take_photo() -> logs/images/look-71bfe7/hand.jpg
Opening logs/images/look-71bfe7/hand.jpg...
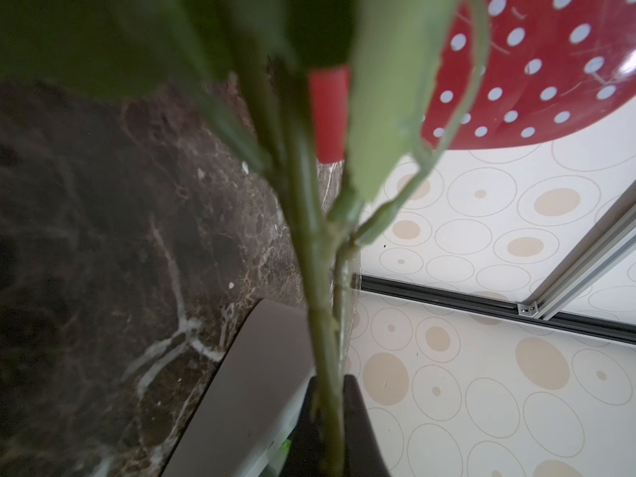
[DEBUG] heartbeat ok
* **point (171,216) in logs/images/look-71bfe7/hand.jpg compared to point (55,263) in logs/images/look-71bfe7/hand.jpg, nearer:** point (55,263) in logs/images/look-71bfe7/hand.jpg
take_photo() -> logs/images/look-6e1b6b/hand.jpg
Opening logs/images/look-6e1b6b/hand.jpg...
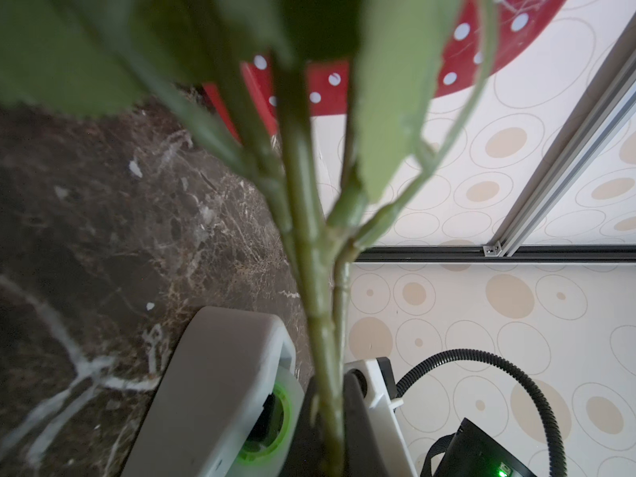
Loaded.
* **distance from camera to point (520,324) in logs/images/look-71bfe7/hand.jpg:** 62.9 cm
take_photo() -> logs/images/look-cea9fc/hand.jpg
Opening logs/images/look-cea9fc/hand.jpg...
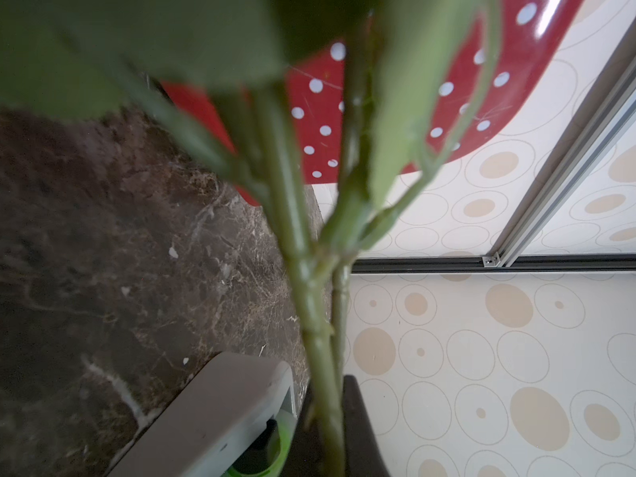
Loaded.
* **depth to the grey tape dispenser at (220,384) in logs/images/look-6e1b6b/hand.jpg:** 12.6 cm
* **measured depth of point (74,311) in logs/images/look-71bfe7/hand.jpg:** 7.3 cm
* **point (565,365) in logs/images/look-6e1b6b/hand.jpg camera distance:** 54.1 cm
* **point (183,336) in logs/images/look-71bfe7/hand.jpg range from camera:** 11.1 cm
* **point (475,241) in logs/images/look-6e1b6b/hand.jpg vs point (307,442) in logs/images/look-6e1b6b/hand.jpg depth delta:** 58.9 cm
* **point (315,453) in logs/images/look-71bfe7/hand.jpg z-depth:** 6.3 cm
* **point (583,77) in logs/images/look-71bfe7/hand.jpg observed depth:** 11.7 cm
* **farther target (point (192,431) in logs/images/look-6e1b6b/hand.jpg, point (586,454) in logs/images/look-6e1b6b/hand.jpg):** point (586,454) in logs/images/look-6e1b6b/hand.jpg
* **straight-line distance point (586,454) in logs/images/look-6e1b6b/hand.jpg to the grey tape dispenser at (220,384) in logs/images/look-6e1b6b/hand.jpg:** 71.6 cm
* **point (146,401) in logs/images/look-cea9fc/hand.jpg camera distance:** 12.7 cm
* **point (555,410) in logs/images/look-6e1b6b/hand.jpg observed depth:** 50.9 cm
